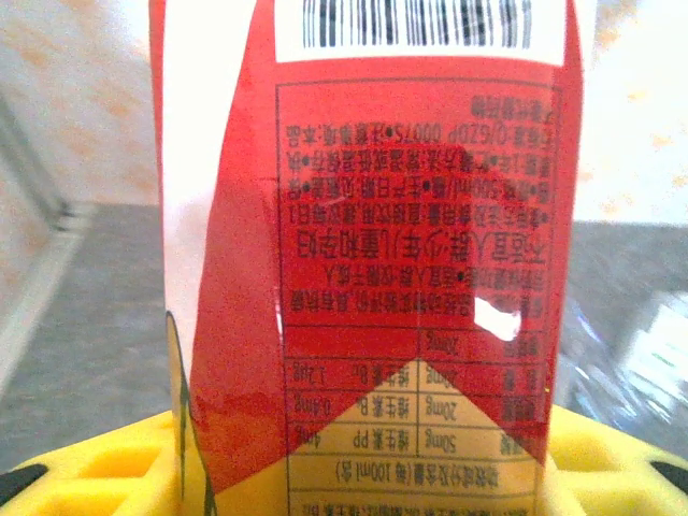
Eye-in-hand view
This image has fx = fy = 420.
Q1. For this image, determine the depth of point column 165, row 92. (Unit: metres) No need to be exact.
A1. 0.06

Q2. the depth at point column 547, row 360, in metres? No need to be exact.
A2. 0.06

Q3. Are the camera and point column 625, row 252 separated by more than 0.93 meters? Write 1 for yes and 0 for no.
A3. 0

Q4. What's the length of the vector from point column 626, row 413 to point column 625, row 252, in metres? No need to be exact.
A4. 0.30

